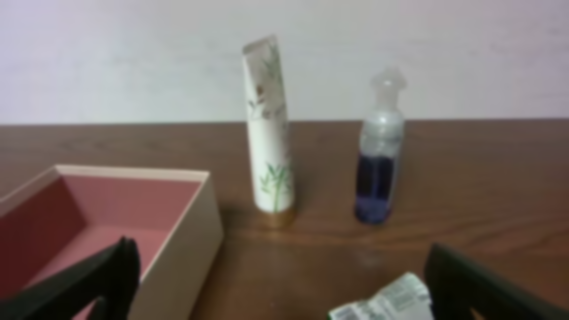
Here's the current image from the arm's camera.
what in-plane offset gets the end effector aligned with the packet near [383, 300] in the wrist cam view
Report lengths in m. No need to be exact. Shift 0.08m to the right and 0.12m down.
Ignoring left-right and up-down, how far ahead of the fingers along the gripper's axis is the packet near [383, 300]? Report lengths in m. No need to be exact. Still 0.09m.
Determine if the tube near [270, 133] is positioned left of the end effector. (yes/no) Yes.
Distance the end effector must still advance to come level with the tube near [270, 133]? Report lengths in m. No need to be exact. 0.19m along the approach axis.
